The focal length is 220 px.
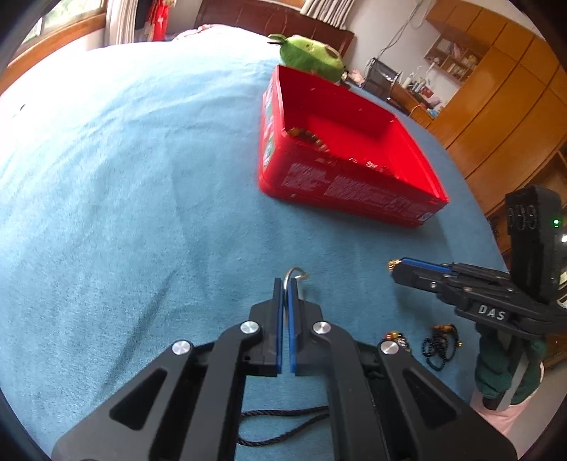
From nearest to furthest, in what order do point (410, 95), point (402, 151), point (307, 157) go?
1. point (307, 157)
2. point (402, 151)
3. point (410, 95)

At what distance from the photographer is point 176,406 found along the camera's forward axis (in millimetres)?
41

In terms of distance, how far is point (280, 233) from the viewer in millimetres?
196

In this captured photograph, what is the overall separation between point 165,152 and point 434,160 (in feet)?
2.239

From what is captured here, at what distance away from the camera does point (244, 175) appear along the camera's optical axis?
213 millimetres

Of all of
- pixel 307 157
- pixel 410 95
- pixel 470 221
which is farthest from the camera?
pixel 410 95

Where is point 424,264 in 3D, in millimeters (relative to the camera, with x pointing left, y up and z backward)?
(-127, -27, -171)

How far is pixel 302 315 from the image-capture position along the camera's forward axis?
89 millimetres

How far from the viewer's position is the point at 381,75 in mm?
1647

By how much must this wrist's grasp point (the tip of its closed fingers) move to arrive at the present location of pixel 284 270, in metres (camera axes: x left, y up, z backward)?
(0.001, 0.005, -0.049)

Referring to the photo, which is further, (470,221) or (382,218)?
(470,221)

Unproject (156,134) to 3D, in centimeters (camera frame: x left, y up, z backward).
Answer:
(14.8, 11.4, -19.9)

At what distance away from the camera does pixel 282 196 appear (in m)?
0.212

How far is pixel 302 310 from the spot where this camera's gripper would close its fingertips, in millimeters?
40

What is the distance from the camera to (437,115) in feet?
5.192

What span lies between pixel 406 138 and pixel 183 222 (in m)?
0.379

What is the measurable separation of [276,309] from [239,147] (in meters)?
0.198

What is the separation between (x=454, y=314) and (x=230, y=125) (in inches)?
16.38

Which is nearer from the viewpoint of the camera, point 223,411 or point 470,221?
point 223,411

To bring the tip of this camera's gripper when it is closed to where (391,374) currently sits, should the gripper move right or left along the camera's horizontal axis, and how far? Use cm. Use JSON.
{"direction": "right", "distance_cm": 3.3}

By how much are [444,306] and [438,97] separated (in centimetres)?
325.6

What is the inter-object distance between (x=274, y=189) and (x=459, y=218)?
0.471 metres

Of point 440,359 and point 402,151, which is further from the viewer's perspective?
point 402,151

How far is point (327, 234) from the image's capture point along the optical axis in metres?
0.217

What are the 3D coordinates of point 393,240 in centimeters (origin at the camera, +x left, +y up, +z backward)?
(-13.5, -0.8, -25.3)

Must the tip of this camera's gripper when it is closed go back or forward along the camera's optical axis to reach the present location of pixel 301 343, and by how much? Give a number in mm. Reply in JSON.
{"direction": "back", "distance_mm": 57}

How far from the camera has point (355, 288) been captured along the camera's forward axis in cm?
19.7
